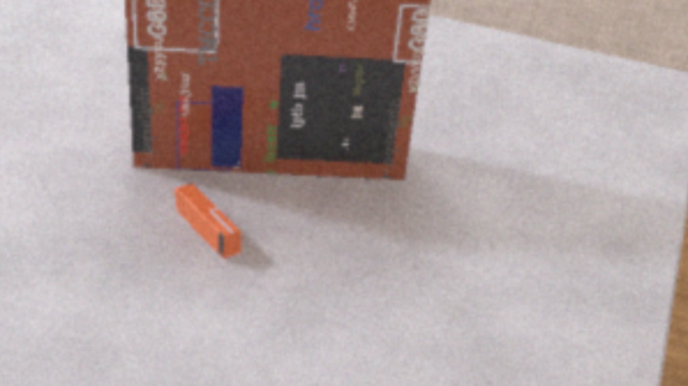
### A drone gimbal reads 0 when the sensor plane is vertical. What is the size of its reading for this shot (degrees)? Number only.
35

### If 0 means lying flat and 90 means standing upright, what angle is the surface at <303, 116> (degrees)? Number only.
90

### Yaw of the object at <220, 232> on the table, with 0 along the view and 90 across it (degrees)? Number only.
40

